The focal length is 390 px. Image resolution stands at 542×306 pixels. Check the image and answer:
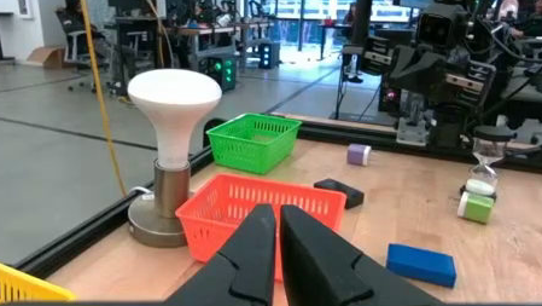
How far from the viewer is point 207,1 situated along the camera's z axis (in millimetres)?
4269

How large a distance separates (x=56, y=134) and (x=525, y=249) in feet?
10.80

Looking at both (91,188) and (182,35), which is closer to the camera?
(91,188)

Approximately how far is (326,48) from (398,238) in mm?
4593

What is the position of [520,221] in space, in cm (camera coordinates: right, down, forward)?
(31.3, 8.6, 51.6)

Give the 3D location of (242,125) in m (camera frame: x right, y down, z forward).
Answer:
(-0.054, -0.051, 0.714)

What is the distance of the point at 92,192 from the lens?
2.17 meters

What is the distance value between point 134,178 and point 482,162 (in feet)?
7.03

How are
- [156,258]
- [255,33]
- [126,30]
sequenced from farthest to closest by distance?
[255,33], [126,30], [156,258]

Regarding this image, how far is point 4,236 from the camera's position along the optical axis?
1.72 metres

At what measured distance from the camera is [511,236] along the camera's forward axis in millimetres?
479

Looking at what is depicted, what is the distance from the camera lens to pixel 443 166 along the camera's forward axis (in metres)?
0.69

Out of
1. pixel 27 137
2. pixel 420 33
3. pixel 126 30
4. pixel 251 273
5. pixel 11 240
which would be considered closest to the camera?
pixel 251 273

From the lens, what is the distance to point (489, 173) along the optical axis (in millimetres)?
569

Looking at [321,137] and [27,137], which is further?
[27,137]

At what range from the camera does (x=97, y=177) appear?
7.738ft

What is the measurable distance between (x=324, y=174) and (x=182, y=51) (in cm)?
390.8

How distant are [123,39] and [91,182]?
2.34 metres

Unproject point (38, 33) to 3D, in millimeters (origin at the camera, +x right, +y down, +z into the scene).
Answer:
(-3100, -1593, 4924)

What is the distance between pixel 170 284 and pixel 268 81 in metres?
4.08

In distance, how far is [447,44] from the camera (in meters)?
0.55

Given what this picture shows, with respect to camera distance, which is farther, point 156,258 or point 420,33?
point 420,33

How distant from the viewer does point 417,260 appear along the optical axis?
1.290ft
